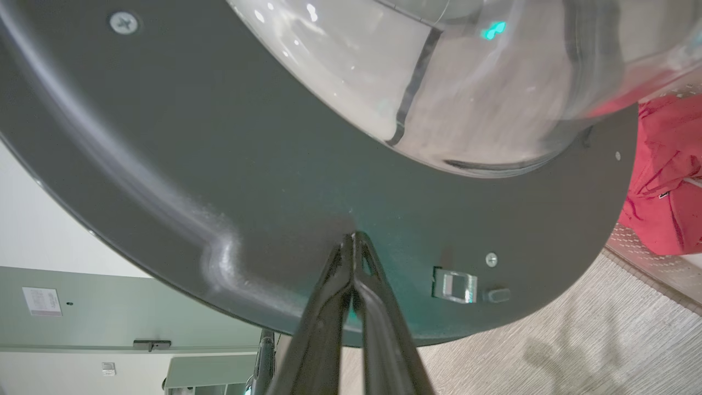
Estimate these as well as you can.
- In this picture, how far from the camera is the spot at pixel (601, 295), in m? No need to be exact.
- 0.43 metres
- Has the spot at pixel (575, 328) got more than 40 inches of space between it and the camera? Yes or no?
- No
